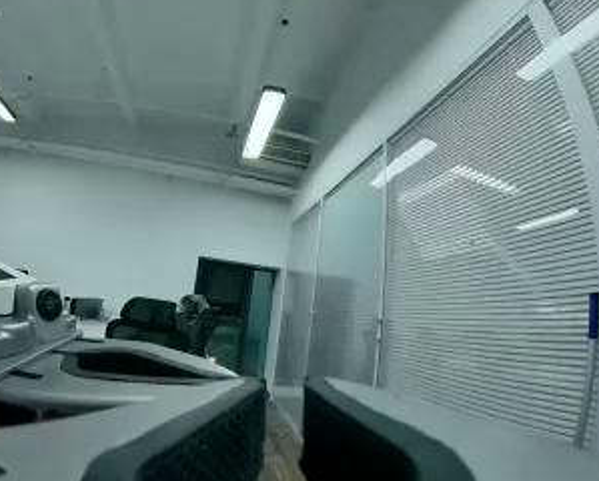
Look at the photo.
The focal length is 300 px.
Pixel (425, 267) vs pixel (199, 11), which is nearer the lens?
pixel (425, 267)

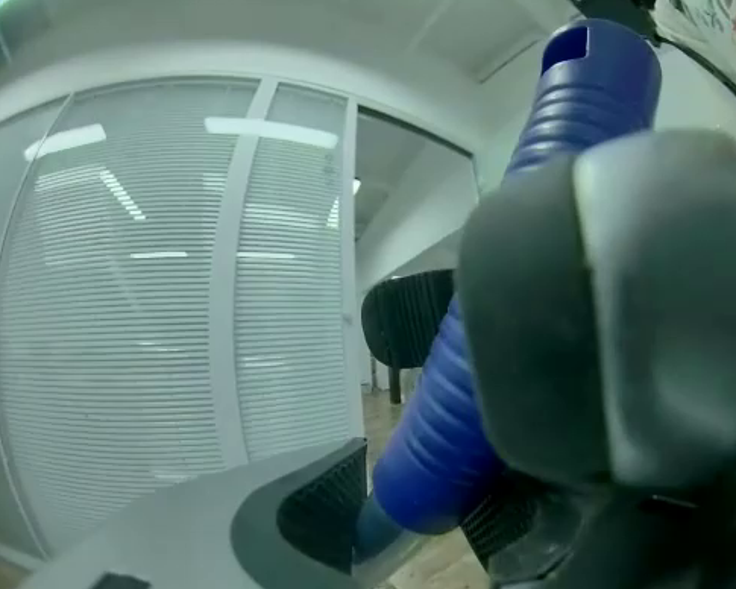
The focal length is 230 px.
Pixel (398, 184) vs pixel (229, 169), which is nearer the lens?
pixel (229, 169)

